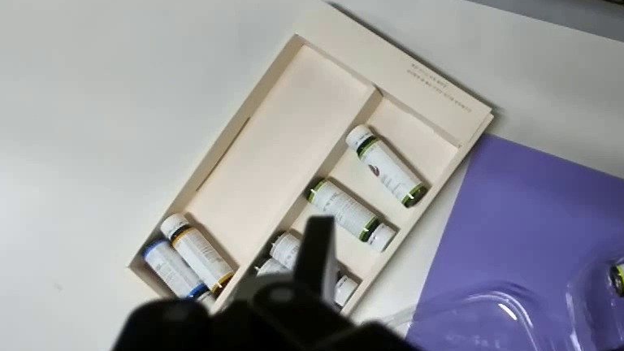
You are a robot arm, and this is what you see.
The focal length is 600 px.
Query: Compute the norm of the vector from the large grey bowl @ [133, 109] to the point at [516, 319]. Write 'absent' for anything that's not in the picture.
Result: absent
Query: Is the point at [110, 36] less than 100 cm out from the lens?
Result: Yes.
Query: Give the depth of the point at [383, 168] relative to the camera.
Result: 48.6 cm.
